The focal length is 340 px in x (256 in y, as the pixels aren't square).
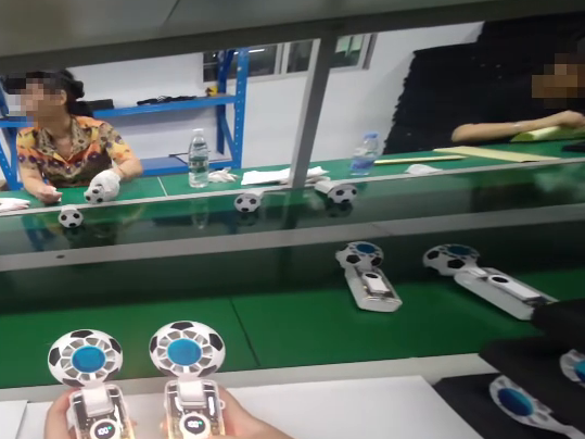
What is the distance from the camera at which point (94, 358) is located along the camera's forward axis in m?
0.22

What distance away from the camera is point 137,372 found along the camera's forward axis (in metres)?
0.34

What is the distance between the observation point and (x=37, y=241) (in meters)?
3.08

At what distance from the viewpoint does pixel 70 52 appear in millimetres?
881

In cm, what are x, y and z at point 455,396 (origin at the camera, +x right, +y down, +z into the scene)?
(15.2, 22.9, 39.3)

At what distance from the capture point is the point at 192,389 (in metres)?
0.25

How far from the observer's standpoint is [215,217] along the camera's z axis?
53.85 inches

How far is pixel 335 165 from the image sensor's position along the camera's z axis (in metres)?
1.47

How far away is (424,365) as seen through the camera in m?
0.45

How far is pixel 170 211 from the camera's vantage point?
1.23 metres

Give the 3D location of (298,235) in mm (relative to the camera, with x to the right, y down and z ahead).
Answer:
(11, 43, 807)
